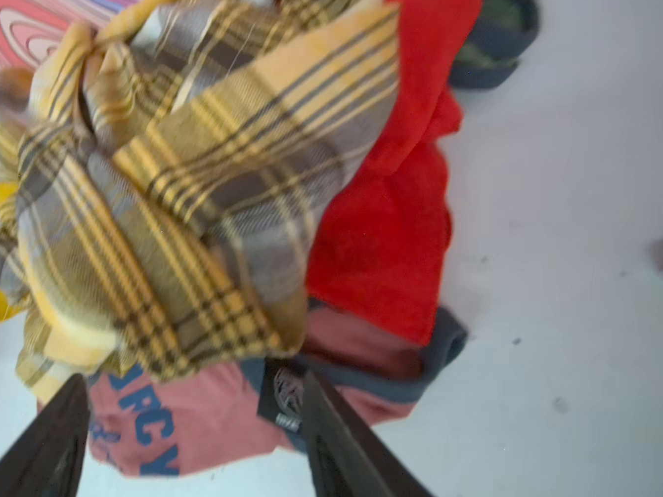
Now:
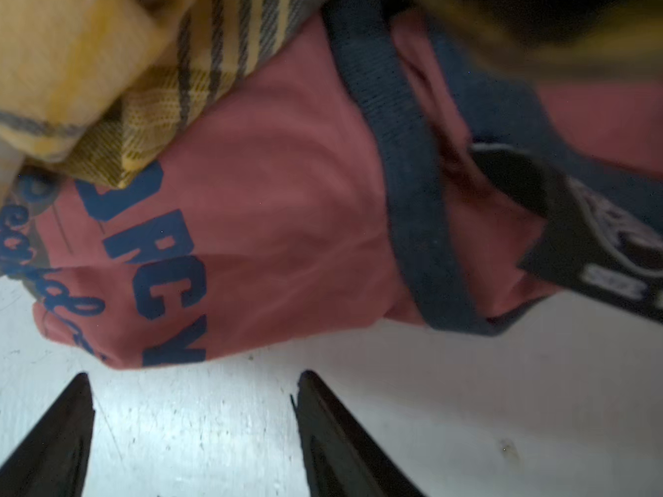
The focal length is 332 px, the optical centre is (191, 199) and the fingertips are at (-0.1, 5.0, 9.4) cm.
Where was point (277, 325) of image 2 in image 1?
[219, 452]
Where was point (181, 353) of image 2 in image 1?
[164, 469]
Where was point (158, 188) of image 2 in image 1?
[140, 374]
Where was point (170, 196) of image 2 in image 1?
[146, 378]
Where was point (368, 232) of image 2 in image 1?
[241, 395]
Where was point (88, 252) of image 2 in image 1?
[111, 406]
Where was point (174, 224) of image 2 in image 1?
[149, 391]
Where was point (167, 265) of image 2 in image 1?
[151, 413]
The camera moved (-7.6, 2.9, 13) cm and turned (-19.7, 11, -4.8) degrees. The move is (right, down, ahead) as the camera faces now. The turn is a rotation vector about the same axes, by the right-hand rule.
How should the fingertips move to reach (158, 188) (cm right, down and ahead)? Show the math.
Same point in image 1: (140, 374)
Lens distortion: small
Without the rotation = (140, 374) rotated by (19.7, -11, 4.8) degrees = (72, 244)
Parallax in x = 72 - 158 = -86 px
Pixels from centre = 72 - 191 = -119 px
Depth = (focal length * move right - pixels from centre * move ahead) / parallax = (332 * (-7.6) - (-119) * 13) / (-86) = (-2523.2 - (-1547)) / (-86) = -976.2 / (-86) = 11.4 cm
Right of the camera = (x - centre x) * depth / focal length = (158 - 191) * 11.4 / 332 = -1.1 cm
Down from the camera = (y - centre y) * depth / focal length = (188 - 199) * 11.4 / 332 = -0.4 cm
From the fingertips = (right, down, depth) - fingertips = (-1.1, -0.4, 11.4) - (-0.1, 5.0, 9.4) = (-1.0, -5.4, 2.0) cm
Between the fingers? no
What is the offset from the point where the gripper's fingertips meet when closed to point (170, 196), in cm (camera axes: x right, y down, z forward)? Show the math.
Same point in image 1: (146, 378)
Lens distortion: small
Without the rotation = (146, 378) rotated by (19.7, -11, 4.8) degrees = (77, 248)
Parallax in x = 77 - 170 = -93 px
Pixels from centre = 77 - 191 = -114 px
Depth = (focal length * move right - pixels from centre * move ahead) / parallax = (332 * (-7.6) - (-114) * 13) / (-93) = (-2523.2 - (-1482)) / (-93) = -1041.2 / (-93) = 11.2 cm
Right of the camera = (x - centre x) * depth / focal length = (170 - 191) * 11.2 / 332 = -0.7 cm
Down from the camera = (y - centre y) * depth / focal length = (196 - 199) * 11.2 / 332 = -0.1 cm
From the fingertips = (right, down, depth) - fingertips = (-0.7, -0.1, 11.2) - (-0.1, 5.0, 9.4) = (-0.6, -5.1, 1.8) cm
Between the fingers? no
